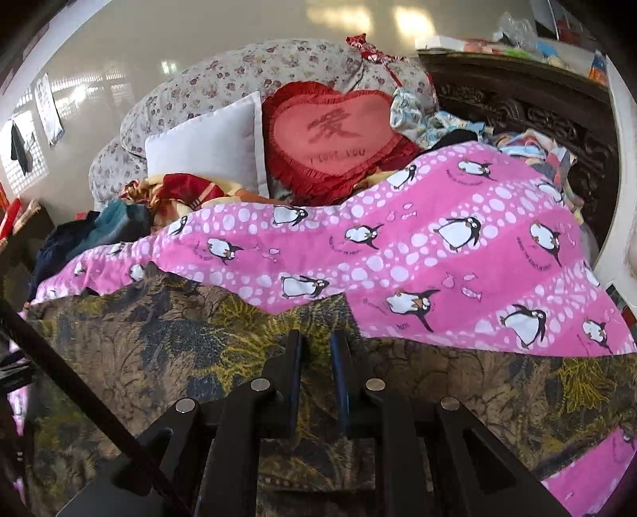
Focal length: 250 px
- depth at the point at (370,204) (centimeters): 33.9
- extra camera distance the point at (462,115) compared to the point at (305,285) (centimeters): 37.1
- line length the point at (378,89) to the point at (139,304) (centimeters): 77.3
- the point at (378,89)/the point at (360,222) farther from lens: point at (378,89)
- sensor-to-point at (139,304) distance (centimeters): 20.0
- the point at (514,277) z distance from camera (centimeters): 18.3
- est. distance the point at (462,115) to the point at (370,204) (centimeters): 73.0
